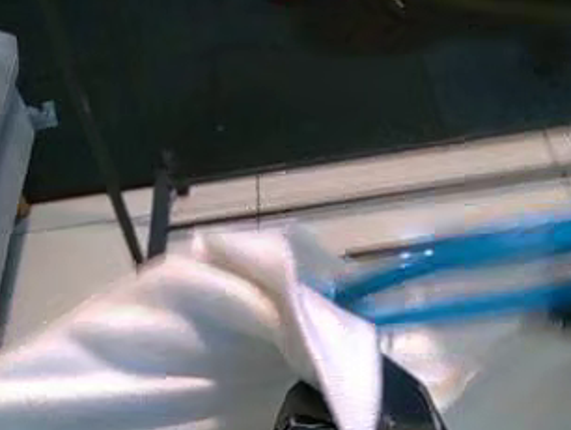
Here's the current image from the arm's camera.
> What's the depth to the point at [273, 208]?
I'd estimate 47.8 inches.
> Which object lies further away from the lens, the point at [4, 157] or the point at [361, 359]?
The point at [4, 157] is further.
> distance from the point at [361, 359] to the point at [66, 328]?
About 2.3 inches.
> What's farther from the viewpoint: the point at [66, 328] or the point at [4, 126]?
The point at [4, 126], it's more distant.
